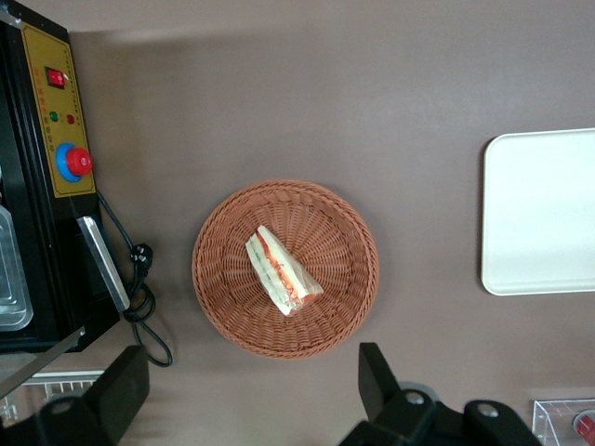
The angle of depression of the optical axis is 80°.
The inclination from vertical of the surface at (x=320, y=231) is 88°.
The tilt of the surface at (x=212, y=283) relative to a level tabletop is 59°.
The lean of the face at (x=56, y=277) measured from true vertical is 31°.
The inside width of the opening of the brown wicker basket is 10.8 in.
